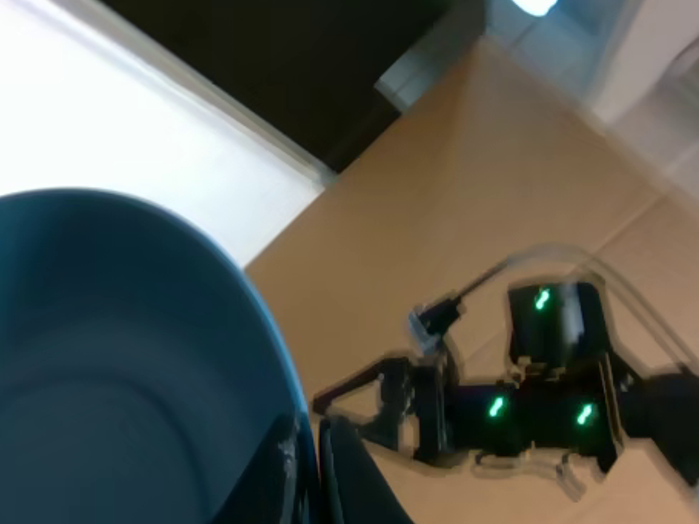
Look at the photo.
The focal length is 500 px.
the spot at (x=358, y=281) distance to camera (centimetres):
89.6
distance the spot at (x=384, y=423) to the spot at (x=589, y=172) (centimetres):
63.6
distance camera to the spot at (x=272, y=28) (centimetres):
65.9
